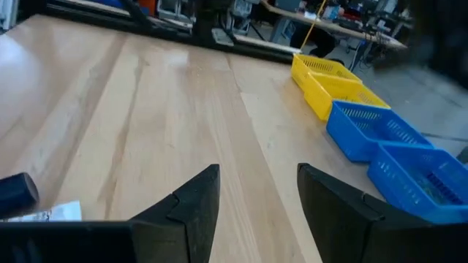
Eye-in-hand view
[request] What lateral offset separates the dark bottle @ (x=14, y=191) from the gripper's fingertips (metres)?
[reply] Left: 0.186 meters.
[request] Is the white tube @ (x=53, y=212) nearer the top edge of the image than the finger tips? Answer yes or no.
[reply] No.
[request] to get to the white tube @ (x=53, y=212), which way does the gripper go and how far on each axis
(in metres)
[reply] Left: 0.163 meters; down: 0.076 meters; forward: 0.063 meters.
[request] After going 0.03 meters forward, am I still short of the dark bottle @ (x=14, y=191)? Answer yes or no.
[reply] Yes.
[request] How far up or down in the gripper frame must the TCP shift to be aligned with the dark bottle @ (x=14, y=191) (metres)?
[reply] Down: 0.054 meters.
